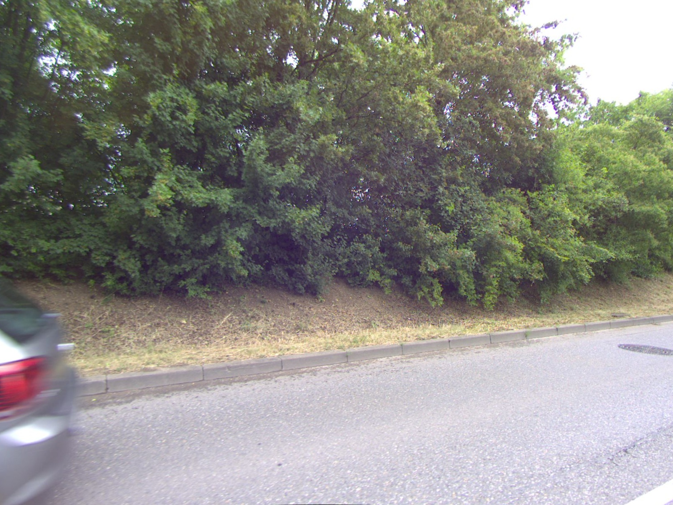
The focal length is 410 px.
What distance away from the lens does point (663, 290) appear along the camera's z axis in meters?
15.5

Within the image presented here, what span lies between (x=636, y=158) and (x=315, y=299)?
1180cm

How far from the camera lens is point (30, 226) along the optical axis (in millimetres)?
5993

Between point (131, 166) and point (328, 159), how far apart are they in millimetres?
3166

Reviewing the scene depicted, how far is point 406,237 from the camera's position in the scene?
30.5ft

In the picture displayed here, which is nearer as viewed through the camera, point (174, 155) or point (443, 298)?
point (174, 155)

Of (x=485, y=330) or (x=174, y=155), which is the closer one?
(x=174, y=155)

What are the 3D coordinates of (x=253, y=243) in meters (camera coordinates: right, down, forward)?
(-1.69, -0.18, 8.40)

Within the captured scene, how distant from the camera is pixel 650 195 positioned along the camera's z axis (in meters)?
12.8

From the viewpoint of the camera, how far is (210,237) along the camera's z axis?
6565 mm

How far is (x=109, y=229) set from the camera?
6.42m

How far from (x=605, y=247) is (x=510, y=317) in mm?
5017

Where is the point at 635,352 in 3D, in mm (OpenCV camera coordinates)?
(4815, 1558, 6806)

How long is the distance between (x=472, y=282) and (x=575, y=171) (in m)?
4.56

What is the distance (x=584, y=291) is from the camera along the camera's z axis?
1307 centimetres

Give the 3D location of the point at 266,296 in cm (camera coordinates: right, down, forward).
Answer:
(-132, 79, 771)

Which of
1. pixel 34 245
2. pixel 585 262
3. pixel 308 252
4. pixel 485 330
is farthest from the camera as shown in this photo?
pixel 585 262

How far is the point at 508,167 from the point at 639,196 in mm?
4022

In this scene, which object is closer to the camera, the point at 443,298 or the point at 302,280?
the point at 302,280

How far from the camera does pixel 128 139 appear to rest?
6540 mm

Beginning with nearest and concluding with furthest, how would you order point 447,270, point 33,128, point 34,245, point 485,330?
1. point 34,245
2. point 33,128
3. point 485,330
4. point 447,270

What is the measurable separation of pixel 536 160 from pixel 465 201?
3.49m

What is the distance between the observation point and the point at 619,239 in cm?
1203
